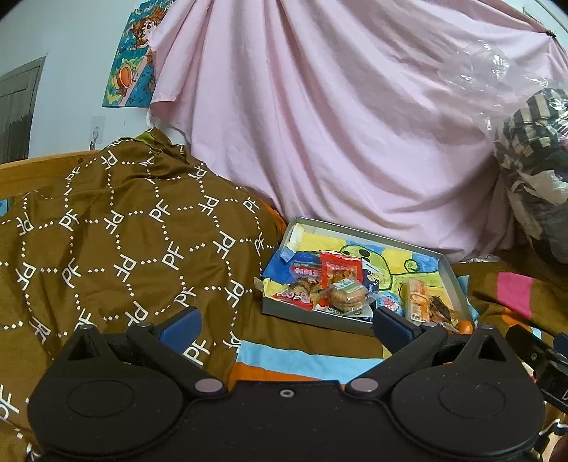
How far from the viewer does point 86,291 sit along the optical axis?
9.52 inches

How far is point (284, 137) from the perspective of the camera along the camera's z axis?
0.52 meters

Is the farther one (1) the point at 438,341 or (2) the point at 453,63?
(2) the point at 453,63

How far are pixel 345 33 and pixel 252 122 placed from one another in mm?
301

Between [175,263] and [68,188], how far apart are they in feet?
0.67

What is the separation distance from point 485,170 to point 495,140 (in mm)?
150

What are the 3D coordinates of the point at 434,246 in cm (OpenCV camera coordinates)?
(33.1, 0.3, 53.3)

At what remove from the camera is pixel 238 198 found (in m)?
0.41

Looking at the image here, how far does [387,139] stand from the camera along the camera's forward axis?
20.57 inches

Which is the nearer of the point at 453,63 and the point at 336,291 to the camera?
the point at 336,291

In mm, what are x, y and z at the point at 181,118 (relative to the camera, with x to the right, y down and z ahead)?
(-258, -306, 557)

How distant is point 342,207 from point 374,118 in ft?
0.70

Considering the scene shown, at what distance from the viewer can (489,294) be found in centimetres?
38.0

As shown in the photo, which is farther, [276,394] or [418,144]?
[418,144]

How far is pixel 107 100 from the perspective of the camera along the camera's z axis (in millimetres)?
565

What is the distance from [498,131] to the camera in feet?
1.26

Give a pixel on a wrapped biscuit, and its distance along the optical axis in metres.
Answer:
(346, 297), 0.343 metres

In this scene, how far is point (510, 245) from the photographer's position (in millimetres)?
509
